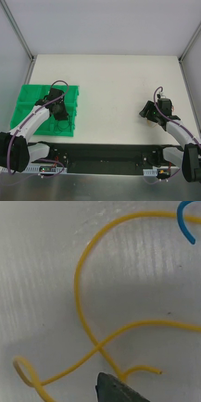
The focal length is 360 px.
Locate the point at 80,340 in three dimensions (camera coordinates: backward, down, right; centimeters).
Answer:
(-15.9, 1.7, -0.9)

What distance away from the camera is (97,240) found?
152mm

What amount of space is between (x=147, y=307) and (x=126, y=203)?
0.041 meters

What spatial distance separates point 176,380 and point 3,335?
0.080 m

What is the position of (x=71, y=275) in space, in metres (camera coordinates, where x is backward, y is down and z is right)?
(-0.156, -0.011, -0.012)

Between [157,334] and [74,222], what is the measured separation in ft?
0.185

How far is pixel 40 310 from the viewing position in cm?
16.1

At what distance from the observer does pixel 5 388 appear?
0.562ft

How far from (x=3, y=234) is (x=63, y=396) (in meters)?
0.078

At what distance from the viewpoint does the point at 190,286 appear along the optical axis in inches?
5.74

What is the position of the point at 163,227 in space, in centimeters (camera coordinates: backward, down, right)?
(-14.5, -2.7, 2.3)

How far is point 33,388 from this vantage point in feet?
0.550

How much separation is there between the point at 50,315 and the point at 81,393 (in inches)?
1.49

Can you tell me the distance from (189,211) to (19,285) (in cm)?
7.5

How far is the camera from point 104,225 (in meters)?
0.150

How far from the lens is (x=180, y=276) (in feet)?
0.479

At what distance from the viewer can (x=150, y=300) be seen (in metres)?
0.150

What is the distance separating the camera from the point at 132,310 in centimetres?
15.2
